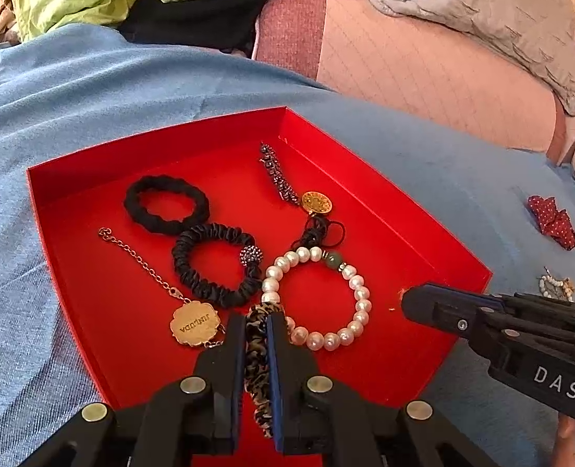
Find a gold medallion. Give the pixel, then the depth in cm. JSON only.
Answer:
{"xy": [316, 204], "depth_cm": 24.5}

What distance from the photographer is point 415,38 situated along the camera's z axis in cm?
46.4

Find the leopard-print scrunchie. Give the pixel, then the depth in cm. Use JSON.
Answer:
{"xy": [258, 363], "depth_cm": 10.7}

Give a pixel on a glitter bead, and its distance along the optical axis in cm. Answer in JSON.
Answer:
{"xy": [250, 255], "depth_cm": 18.7}

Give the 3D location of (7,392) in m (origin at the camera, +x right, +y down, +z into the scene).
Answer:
(-0.133, 0.078, 0.096)

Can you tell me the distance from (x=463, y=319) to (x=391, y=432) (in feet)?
0.288

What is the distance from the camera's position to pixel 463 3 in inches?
16.04

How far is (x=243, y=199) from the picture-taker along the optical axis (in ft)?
0.765

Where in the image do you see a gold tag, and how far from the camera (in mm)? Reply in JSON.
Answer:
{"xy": [195, 323], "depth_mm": 151}

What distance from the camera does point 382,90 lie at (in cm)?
50.9

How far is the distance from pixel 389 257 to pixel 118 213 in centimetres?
19.6

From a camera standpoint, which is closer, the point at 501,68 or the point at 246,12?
the point at 246,12

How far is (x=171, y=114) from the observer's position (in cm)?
29.5

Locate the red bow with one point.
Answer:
[552,214]

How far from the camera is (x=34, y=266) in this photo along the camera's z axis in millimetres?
148

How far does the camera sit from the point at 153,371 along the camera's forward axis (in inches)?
5.25

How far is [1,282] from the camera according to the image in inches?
5.17

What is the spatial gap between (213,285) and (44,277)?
0.339ft

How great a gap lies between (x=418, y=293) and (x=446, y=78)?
525mm

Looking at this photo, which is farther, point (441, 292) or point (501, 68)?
point (501, 68)

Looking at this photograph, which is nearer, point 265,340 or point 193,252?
point 265,340

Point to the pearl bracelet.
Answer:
[317,297]

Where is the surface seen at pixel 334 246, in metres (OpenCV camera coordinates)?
(0.033, 0.009, 0.225)
